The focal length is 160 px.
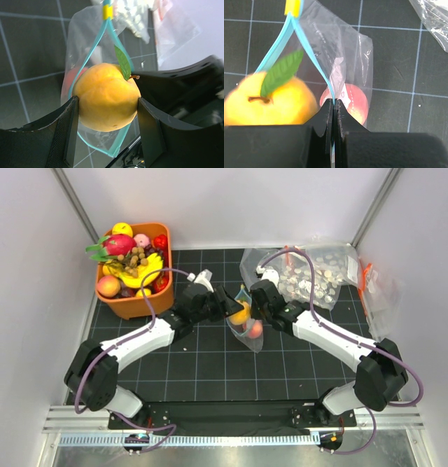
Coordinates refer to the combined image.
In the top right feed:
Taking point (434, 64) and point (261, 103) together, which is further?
point (434, 64)

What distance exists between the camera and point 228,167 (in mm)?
29

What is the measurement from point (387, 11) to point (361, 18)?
0.047m

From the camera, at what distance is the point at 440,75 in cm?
26.3

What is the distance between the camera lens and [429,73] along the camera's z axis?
0.870 ft

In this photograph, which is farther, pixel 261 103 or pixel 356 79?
pixel 356 79

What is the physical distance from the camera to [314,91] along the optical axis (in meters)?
0.296

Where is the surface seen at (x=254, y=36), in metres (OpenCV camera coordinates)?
(-0.160, -0.093, 0.313)

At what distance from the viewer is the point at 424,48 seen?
0.266 metres

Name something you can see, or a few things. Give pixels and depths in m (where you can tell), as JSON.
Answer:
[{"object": "zipper", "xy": [312, 57]}, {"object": "peach", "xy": [354, 103]}, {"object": "zip-top bag", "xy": [348, 48], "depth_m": 0.272}]

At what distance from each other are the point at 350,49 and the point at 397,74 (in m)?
0.092

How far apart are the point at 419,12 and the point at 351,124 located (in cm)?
25.2

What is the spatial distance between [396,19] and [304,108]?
9.41 inches

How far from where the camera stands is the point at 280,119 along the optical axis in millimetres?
108

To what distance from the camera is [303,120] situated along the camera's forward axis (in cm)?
11.4

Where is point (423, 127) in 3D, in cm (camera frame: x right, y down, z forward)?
(14.9, 7.4, 26.8)

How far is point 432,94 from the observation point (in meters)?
0.265

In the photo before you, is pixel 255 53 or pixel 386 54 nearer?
pixel 386 54
